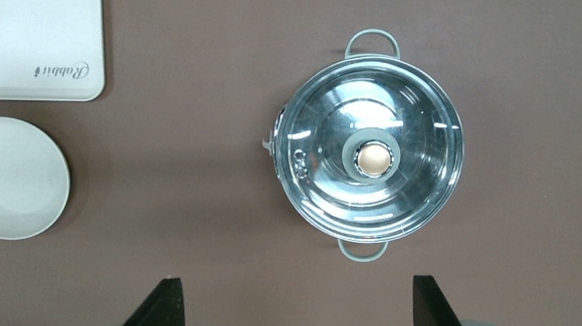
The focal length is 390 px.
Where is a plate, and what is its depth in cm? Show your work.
Pixel: (26, 181)
Edge pixels: (35, 125), (35, 235)
Apparent size = 235 - 125 = 110 px
True size ~ 17.7 cm
Depth = focal length * true size / apparent size = 390 * 17.7 / 110 = 62.8 cm
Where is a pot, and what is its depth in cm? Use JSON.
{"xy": [368, 154], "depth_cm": 44.5}
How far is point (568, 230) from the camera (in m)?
0.644
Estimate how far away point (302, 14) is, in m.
0.605
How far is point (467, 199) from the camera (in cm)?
63.8
